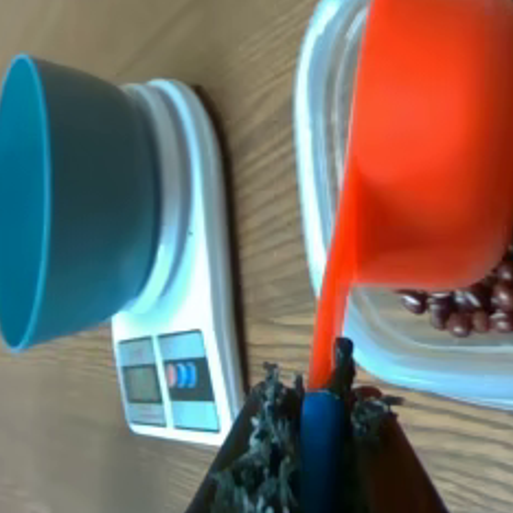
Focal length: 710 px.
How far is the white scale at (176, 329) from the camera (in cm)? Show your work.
True span: about 21.0 cm
Edges: (151, 82), (185, 440)
Span in the image = sqrt((185 - 151)^2 + (440 - 82)^2) = 360 px
Distance from the camera = focal length * true span / span in the image = 710 * 21.0 / 360 = 41.4 cm
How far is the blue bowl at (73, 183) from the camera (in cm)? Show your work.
True span: about 13.8 cm
Edges: (72, 71), (72, 332)
Span in the image = 332 - 71 = 261 px
Distance from the camera = focal length * true span / span in the image = 710 * 13.8 / 261 = 37.5 cm
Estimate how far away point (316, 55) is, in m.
0.209
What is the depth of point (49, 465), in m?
0.699
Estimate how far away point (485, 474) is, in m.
0.245
